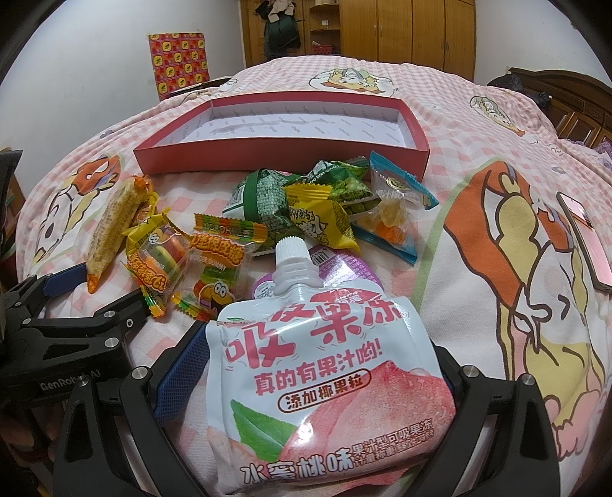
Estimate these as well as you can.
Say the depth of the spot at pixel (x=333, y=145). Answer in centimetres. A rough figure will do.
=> about 15 centimetres
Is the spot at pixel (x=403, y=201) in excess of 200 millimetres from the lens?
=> no
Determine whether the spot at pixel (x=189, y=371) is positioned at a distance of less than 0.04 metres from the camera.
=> no
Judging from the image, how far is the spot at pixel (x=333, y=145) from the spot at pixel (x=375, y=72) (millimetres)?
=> about 802 millimetres
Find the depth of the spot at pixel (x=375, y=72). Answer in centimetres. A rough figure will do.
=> about 64 centimetres
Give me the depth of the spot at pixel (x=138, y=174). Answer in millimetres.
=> about 212 millimetres
